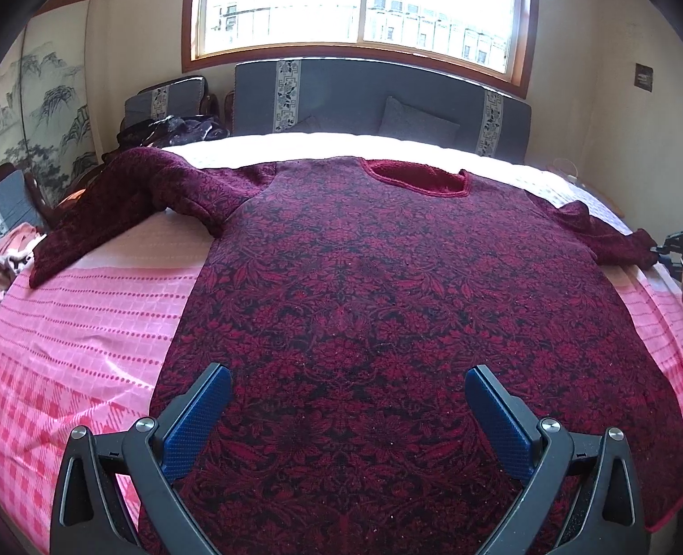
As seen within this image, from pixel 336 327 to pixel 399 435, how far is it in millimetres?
67

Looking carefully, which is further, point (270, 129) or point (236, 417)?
point (270, 129)

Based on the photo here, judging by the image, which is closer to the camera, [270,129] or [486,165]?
[486,165]

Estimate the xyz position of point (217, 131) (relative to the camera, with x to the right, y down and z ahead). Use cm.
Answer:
(-47.0, -55.5, 85.9)

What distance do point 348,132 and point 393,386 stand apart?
126.5 cm

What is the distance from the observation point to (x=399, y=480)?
0.092 meters

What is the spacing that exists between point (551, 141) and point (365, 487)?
2.025 metres

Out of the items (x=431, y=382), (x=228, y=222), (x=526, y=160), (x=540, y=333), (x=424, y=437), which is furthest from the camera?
(x=526, y=160)

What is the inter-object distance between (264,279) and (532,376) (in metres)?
0.179

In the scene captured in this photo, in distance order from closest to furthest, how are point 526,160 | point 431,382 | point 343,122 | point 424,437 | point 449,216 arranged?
point 424,437 < point 431,382 < point 449,216 < point 343,122 < point 526,160

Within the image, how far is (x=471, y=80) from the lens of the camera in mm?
1104

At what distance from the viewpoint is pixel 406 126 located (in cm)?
105.5

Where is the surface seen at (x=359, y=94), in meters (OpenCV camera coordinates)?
(0.077, -0.840, 1.059)

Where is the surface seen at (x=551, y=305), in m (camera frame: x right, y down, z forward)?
(0.169, 0.021, 0.174)

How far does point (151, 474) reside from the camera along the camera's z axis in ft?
0.138

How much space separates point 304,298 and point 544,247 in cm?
26.1

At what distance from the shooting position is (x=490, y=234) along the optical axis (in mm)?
254

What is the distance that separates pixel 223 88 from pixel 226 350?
1566mm

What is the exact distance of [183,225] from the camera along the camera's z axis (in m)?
0.260

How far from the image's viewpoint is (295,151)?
444mm

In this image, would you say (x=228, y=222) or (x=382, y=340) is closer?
(x=382, y=340)

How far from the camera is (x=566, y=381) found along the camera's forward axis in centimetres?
11.9

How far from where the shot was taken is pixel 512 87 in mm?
1084
